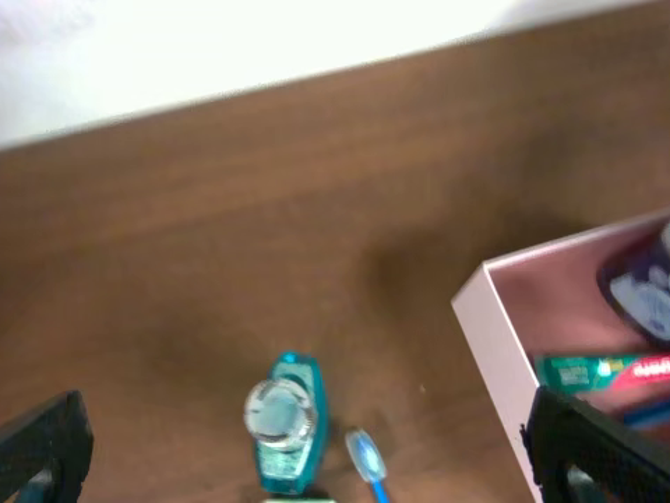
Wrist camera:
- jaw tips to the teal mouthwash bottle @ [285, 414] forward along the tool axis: 8.5 centimetres
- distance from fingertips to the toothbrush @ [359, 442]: 27.5 centimetres
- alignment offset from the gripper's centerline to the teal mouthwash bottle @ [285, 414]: 1.2 centimetres left, 8.8 centimetres down
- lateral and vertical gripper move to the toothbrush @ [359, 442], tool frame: 3.6 centimetres right, 20.9 centimetres down
